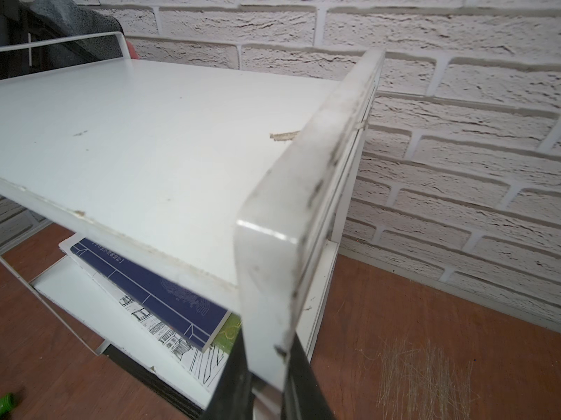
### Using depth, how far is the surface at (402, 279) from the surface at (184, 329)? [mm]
410

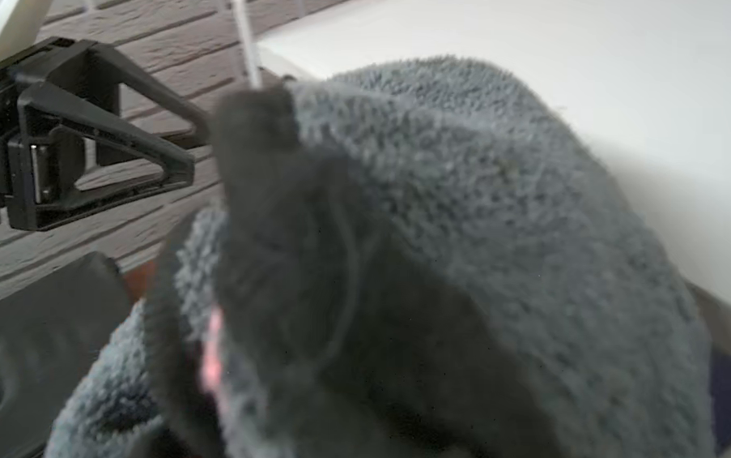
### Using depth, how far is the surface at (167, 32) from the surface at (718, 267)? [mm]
701

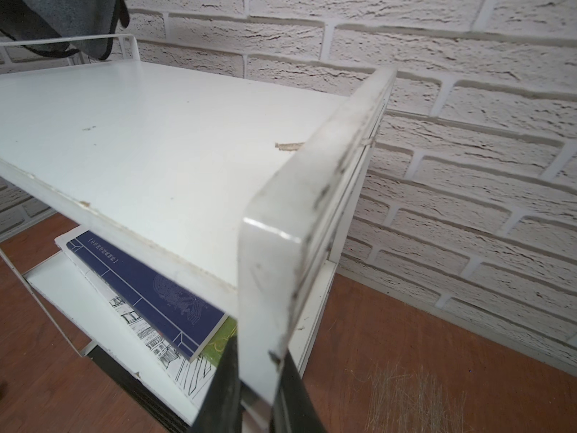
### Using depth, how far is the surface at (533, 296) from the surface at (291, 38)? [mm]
545

